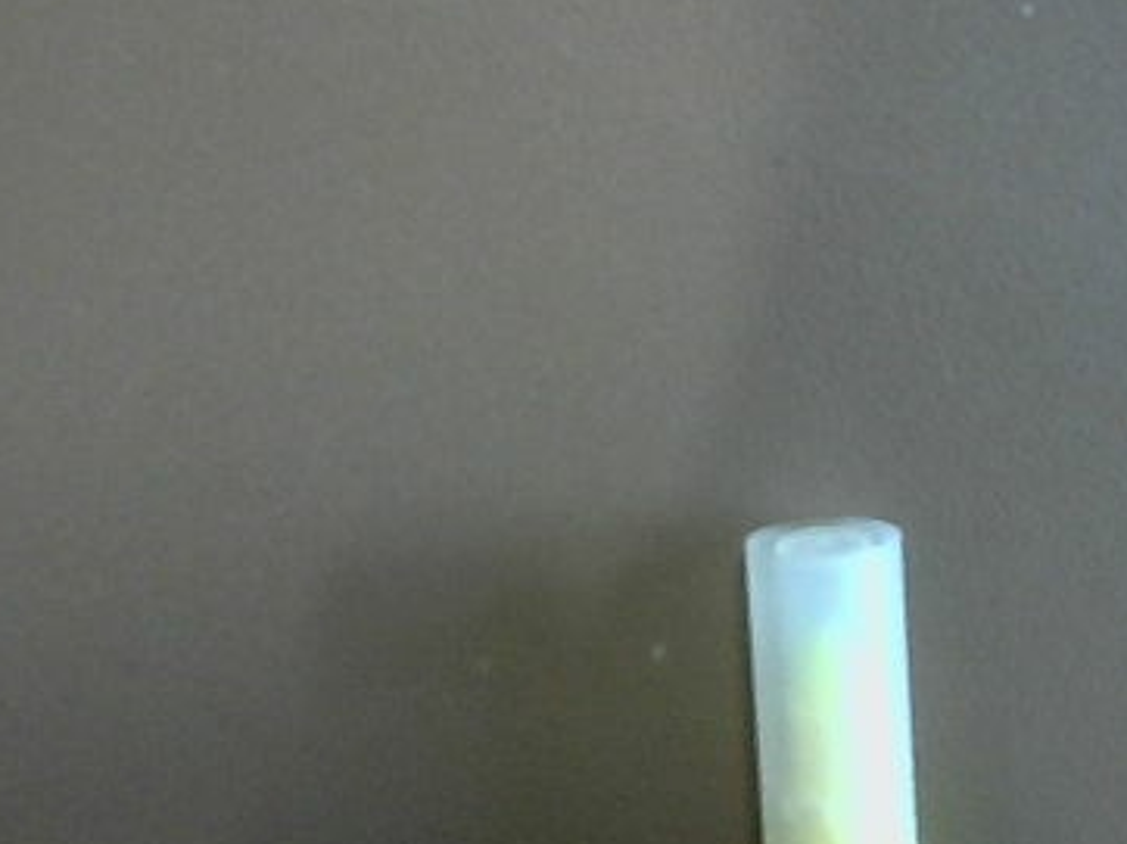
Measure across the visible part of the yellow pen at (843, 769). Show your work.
Physical size ≈ 1.6 cm
Edges: (758, 774), (913, 765)
Apparent size = √((913 − 758)² + (774 − 765)²) = 155 px
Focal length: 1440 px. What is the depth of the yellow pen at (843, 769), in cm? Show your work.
Distance from the camera = focal length × physical size ÷ apparent size = 1440 × 1.6 ÷ 155 = 14.9 cm
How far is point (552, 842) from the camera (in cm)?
15.0
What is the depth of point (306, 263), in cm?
14.5
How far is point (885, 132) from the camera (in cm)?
14.8
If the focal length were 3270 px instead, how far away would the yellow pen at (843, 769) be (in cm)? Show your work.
Distance from the camera = focal length × physical size ÷ apparent size = 3270 × 1.6 ÷ 155 = 33.8 cm
